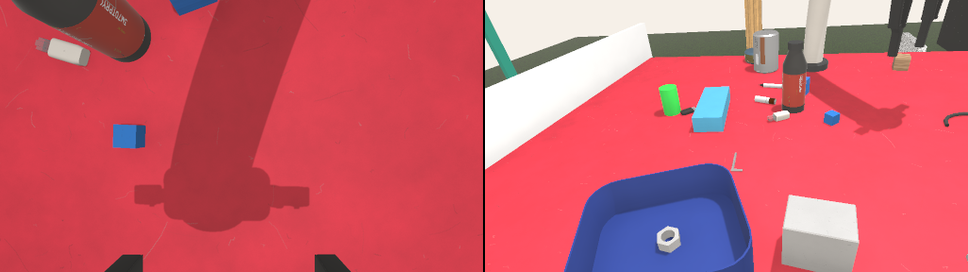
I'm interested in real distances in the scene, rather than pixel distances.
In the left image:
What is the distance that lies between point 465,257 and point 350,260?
10.6cm

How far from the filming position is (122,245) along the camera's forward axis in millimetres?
262

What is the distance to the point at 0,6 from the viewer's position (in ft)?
0.86

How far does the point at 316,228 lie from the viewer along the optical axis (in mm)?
253

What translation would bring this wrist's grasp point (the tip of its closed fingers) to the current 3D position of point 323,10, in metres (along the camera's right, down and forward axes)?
(0.083, -0.181, 0.122)

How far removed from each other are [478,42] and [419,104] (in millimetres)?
77

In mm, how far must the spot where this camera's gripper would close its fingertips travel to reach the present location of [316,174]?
149

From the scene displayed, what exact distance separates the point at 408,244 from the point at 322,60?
19.2cm

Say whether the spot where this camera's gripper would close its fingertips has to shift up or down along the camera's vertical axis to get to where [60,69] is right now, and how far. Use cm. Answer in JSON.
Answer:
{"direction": "up", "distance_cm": 12.8}

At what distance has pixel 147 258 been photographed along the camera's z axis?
26.1 centimetres

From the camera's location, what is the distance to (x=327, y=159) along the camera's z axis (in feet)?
0.82

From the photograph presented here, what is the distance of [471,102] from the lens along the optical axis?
0.24 meters

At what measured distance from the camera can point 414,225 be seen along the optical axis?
24.9 cm

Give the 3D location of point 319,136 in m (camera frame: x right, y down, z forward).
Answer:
(0.073, 0.000, 0.251)

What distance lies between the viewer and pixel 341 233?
0.828 feet

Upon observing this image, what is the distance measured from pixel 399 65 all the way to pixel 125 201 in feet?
0.96

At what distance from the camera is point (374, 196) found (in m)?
0.25

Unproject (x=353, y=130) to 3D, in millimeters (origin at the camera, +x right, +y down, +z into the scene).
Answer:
(106, -5, 250)

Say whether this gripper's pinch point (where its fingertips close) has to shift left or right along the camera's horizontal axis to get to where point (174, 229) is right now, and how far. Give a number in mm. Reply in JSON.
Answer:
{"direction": "left", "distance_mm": 59}

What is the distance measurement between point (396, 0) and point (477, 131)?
142 millimetres

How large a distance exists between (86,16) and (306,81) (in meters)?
0.18

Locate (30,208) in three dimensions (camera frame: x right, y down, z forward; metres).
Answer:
(-0.212, 0.072, 0.266)
